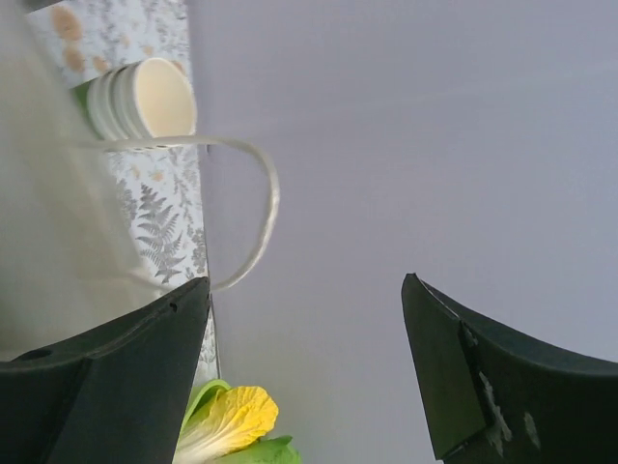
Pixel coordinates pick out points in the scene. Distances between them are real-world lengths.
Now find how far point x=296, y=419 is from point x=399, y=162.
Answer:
Somewhere around 49 cm.
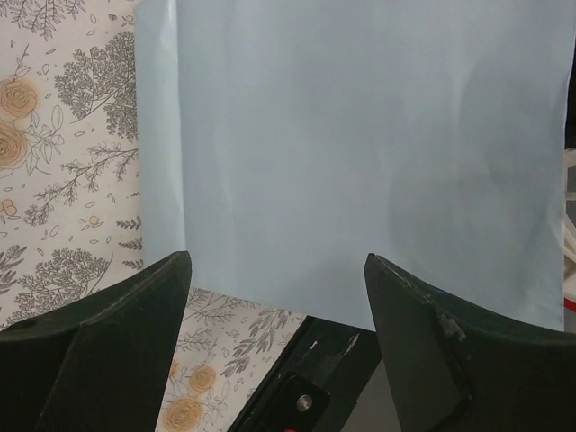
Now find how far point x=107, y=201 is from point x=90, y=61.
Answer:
Somewhere around 12 cm.
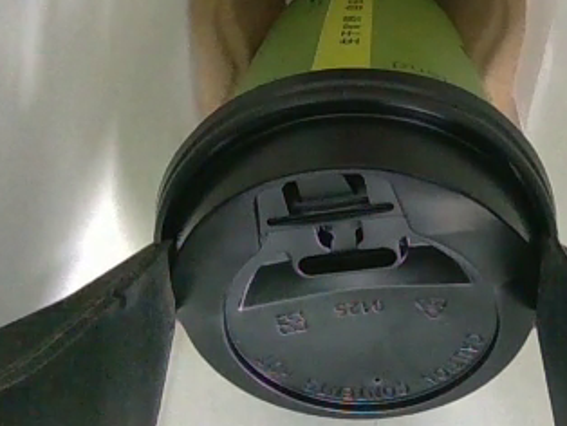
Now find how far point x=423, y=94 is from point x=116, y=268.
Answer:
Somewhere around 6 cm.
